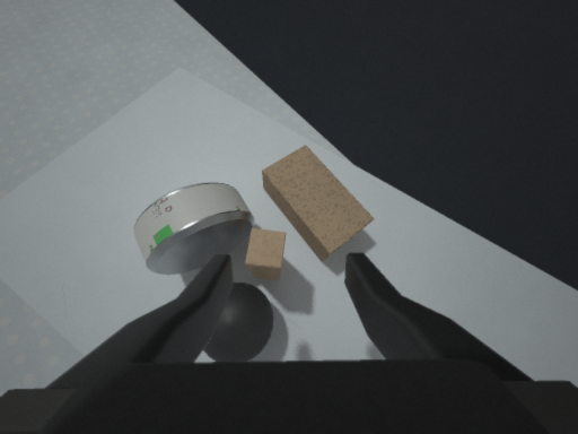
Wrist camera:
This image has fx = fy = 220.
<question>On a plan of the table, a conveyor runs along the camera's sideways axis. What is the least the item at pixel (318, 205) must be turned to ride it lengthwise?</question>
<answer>about 53 degrees</answer>
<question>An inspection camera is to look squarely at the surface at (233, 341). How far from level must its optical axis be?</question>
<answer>about 67 degrees</answer>
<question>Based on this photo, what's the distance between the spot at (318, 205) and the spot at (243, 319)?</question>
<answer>about 111 millimetres</answer>
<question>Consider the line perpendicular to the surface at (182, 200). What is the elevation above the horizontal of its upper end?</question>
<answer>about 85 degrees</answer>
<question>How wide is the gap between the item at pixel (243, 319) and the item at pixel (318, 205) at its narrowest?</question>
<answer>about 62 millimetres</answer>
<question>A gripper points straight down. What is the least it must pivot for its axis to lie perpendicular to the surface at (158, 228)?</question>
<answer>about 23 degrees</answer>
